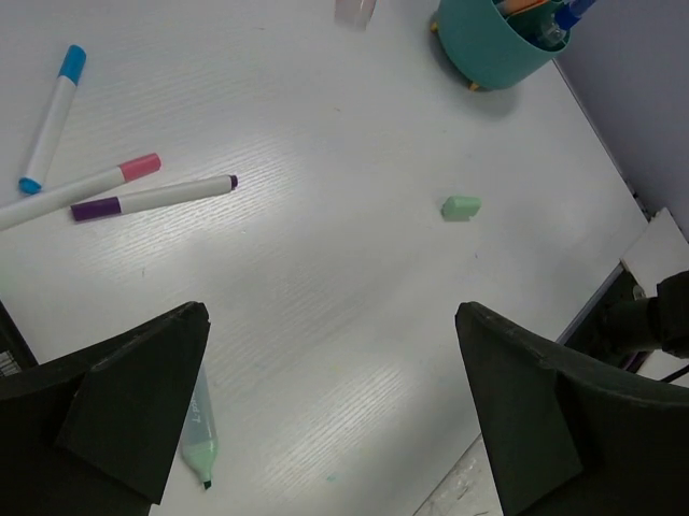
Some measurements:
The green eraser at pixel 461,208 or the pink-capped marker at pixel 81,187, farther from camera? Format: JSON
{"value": "green eraser"}

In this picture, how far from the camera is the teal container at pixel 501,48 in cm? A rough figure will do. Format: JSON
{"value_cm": 47}

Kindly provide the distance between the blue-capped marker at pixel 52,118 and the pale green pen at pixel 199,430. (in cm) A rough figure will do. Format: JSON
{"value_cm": 25}

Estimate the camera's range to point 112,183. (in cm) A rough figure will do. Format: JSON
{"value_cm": 31}

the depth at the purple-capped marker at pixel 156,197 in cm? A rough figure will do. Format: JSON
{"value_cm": 32}

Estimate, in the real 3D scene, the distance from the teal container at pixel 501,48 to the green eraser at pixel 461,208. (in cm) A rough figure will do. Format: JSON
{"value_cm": 19}

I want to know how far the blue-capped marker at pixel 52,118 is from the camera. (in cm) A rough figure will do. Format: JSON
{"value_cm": 30}

